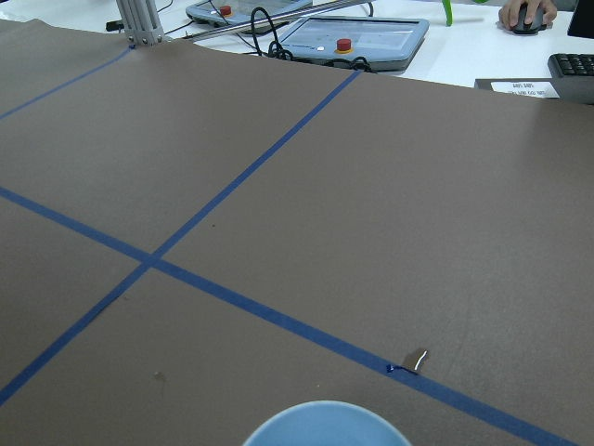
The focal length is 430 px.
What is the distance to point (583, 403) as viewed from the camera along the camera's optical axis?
9.50 inches

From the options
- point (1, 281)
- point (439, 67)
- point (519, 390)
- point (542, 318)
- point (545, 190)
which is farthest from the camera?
point (439, 67)

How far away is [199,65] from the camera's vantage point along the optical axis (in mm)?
661

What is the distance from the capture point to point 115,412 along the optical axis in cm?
26.1

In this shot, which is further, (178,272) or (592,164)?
(592,164)

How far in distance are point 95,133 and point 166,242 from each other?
0.244 meters

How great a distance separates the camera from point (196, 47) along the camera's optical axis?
718 millimetres

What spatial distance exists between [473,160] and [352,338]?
0.777 ft

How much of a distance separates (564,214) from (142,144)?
1.427 feet

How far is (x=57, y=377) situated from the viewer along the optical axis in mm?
282

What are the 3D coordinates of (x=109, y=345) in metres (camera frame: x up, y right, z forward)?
(-0.086, -0.131, 0.298)

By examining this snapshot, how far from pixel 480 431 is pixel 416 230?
0.527 ft

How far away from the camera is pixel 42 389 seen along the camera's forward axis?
27.6 centimetres

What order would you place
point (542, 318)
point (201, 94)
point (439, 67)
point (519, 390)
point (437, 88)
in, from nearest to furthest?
point (519, 390) → point (542, 318) → point (437, 88) → point (201, 94) → point (439, 67)

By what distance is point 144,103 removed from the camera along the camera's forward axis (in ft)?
1.895

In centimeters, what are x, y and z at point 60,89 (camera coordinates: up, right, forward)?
(19.6, -35.3, 63.8)

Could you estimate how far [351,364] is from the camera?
271 millimetres

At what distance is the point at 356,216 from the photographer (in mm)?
374

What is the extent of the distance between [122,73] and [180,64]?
0.297 ft

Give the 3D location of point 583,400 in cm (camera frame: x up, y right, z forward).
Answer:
(-10.2, 16.3, 24.2)

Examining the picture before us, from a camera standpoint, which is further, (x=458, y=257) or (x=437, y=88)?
(x=437, y=88)

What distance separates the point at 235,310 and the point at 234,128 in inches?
10.38

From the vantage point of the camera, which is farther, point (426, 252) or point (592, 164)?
point (592, 164)
